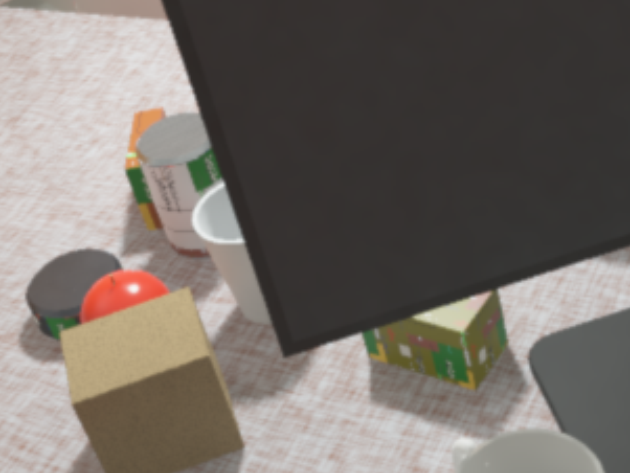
**Camera-to-box @ x=149, y=390 range? Give it in cm. Round it. Format: JSON**
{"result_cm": 94}

**camera to the monitor @ x=593, y=40 distance pls
Give it in cm. Round it. Format: JSON**
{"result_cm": 75}

**The can @ x=65, y=287 from point x=216, y=289, distance? Give it in cm. Round it. Format: JSON**
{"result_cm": 13}

**Measure the straight-line distance from the monitor @ x=593, y=40 to the box @ x=149, y=390. Give it in cm. Round it. Format: JSON**
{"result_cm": 39}

**What's the z-distance of the can @ x=65, y=287 from the camera? Give it in cm. Round it. Format: JSON**
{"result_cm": 113}

**Quick one: depth of point x=233, y=222? Give it in cm. Round it. Format: JSON**
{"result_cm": 110}

**Quick one: depth of point x=405, y=352? Give it in cm. Round it. Format: JSON**
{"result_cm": 100}

